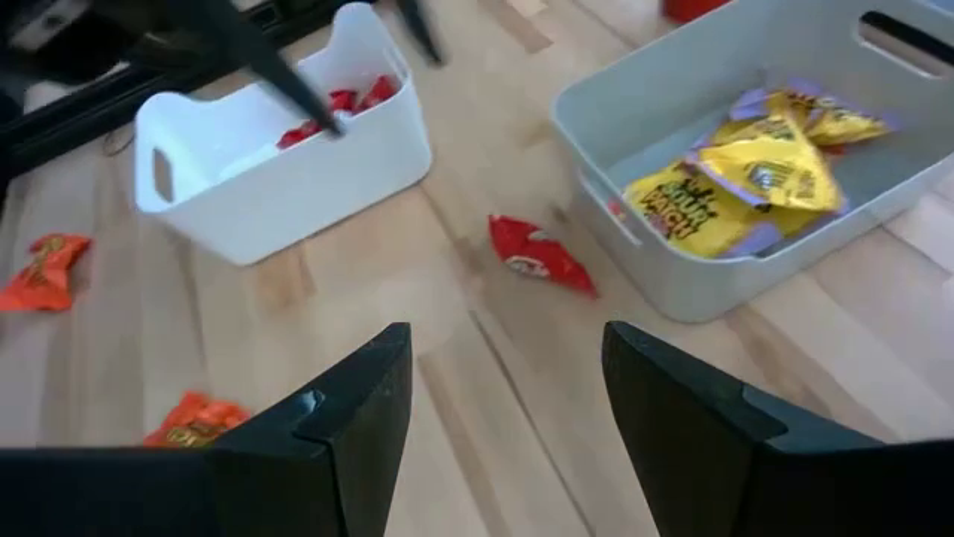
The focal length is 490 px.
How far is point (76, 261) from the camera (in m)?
0.411
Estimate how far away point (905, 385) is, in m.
0.231
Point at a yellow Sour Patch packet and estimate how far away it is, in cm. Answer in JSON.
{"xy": [760, 157], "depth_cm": 25.5}
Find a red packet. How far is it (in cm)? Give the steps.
Position in the image: (531, 252)
Edges: (536, 277), (549, 237)
Size in the image = √((549 - 536)² + (277 - 237)²) = 42 px
Physical size ≈ 2.5 cm
Distance from the camera = focal length × physical size / size in the image = 490 × 2.5 / 42 = 29.2 cm
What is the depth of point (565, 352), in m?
0.277
